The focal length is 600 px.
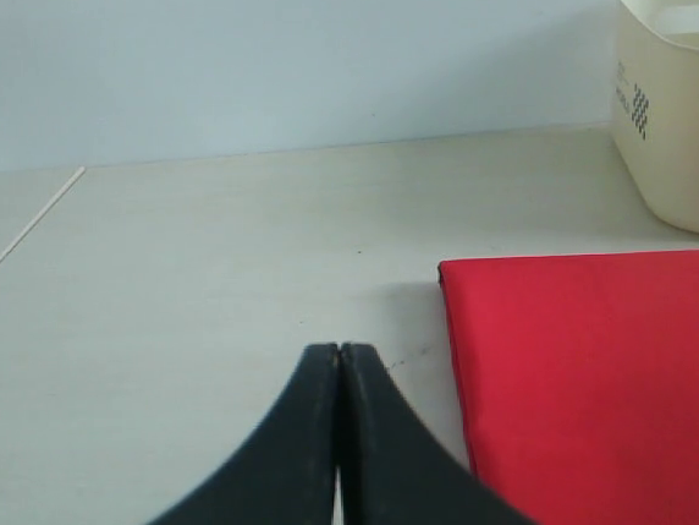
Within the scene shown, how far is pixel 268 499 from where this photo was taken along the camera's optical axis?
6.8cm

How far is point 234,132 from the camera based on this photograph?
688mm

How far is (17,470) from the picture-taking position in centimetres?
36.5

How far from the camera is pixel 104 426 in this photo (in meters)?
0.386

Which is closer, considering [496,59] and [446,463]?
[446,463]

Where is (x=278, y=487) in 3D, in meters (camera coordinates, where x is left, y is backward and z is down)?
(0.008, -0.071, 0.026)

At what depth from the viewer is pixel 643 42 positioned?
465 mm

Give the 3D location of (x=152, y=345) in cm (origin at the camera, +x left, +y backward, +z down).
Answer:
(14.4, -44.2, 6.0)

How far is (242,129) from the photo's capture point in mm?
686

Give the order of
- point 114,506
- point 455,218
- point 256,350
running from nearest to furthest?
1. point 114,506
2. point 256,350
3. point 455,218

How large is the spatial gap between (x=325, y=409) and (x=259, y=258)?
1.422ft

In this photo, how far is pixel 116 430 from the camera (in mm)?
381

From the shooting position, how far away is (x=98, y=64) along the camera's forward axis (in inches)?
25.63

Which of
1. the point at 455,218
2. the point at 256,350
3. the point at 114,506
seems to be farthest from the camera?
the point at 455,218

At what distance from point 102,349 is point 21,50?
15.77 inches

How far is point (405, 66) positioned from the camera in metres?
0.634

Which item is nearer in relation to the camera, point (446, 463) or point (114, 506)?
point (446, 463)

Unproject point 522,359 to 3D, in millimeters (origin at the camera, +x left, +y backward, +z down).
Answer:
(-104, -369, 58)

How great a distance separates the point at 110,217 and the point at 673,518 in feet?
1.754

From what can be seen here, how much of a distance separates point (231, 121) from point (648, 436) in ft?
1.721

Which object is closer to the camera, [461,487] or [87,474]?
[461,487]

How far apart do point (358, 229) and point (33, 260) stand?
0.990ft

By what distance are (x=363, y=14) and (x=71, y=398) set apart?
1.459 ft
